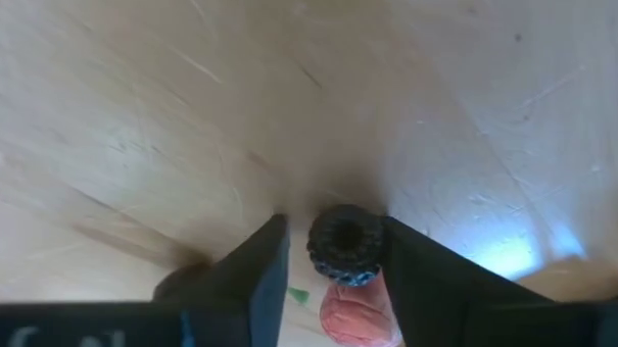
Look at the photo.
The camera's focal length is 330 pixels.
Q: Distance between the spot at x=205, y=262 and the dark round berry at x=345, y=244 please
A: 4.8 cm
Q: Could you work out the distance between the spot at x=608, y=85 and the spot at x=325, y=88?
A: 6.9 cm
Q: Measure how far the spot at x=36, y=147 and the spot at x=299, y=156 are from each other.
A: 6.5 cm
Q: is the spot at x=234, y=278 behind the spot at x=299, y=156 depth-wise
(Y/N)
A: N
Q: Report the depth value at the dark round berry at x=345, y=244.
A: 9.6 cm
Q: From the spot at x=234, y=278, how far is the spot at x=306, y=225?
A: 4.2 cm
